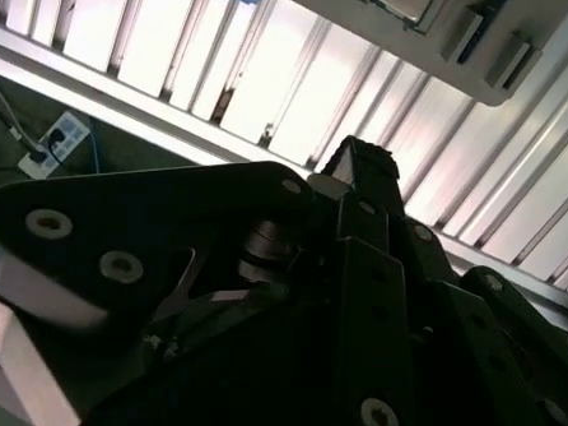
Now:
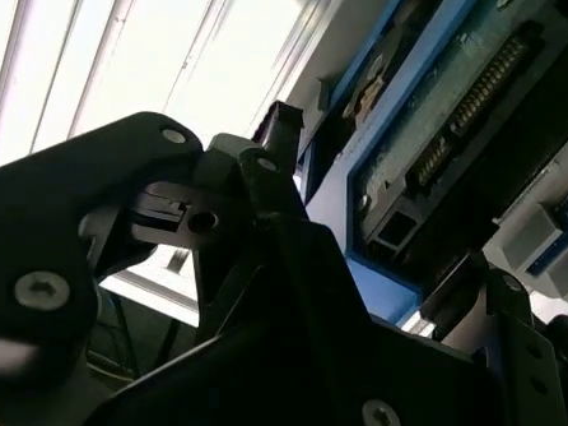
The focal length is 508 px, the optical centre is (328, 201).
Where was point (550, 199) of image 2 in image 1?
[476, 1]
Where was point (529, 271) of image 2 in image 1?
[458, 61]
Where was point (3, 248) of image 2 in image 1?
on the gripper
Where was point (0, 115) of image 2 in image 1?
out of view
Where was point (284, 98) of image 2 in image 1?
out of view
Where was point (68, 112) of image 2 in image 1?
out of view
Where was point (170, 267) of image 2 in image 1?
[161, 100]
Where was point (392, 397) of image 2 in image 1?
on the gripper
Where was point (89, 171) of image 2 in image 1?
on the gripper
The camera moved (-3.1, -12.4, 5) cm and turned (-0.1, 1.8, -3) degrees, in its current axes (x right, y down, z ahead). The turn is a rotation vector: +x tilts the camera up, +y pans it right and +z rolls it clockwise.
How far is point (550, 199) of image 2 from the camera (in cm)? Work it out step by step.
In image 1: (476, 1)
Lens distortion: small
With the camera's turn undone = (476, 1) rotated by (0.1, -1.8, 3) degrees = (469, 9)
Disparity in y = 9 − 199 = -190 px
Pixels from centre = 9 − 201 = -192 px
Depth = (focal length × move down − pixels from centre × move ahead) / disparity = (508 × (-12.4) − (-192) × 5) / (-190) = (-6299.2 − (-960)) / (-190) = -5339.2 / (-190) = 28.1 cm
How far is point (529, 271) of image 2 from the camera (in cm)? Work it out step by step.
In image 1: (458, 61)
Lens distortion: small
With the camera's turn undone = (458, 61) rotated by (0.1, -1.8, 3) degrees = (448, 68)
Disparity in y = 68 − 271 = -203 px
Pixels from centre = 68 − 201 = -133 px
Depth = (focal length × move down − pixels from centre × move ahead) / disparity = (508 × (-12.4) − (-133) × 5) / (-203) = (-6299.2 − (-665)) / (-203) = -5634.2 / (-203) = 27.8 cm
